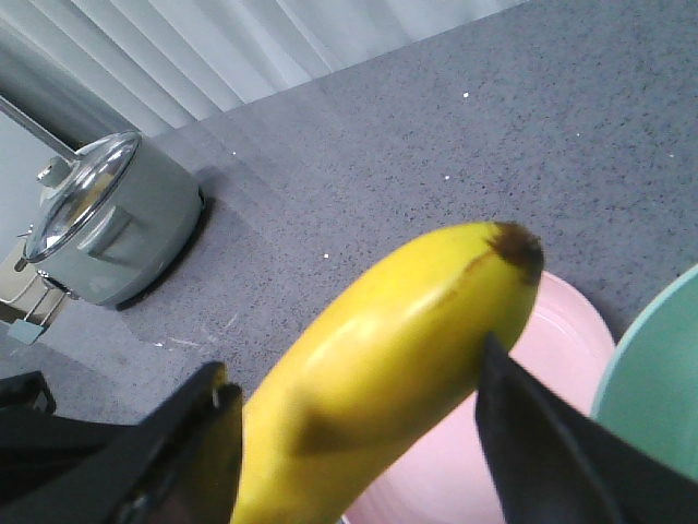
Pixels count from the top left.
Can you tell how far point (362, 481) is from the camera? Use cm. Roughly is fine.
~13 cm.
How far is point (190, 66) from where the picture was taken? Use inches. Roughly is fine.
~39 in.
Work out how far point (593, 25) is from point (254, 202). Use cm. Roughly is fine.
~45 cm.
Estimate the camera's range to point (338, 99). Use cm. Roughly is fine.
~77 cm.
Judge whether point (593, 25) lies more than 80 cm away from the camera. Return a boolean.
False
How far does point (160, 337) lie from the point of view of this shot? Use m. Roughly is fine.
~0.68 m.
